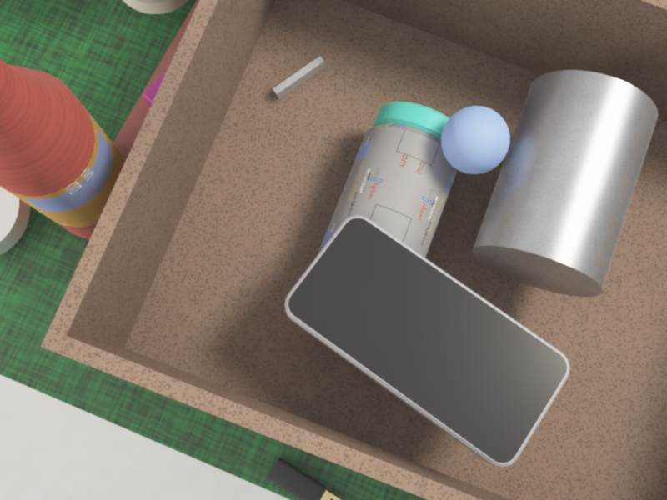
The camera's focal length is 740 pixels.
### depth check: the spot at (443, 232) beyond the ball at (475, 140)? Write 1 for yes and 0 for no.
1

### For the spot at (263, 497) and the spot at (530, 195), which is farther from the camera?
the spot at (263, 497)

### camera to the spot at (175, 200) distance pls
approximately 467 mm

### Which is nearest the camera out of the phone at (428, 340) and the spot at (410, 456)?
the phone at (428, 340)

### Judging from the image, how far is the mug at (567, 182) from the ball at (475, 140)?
approximately 56 mm

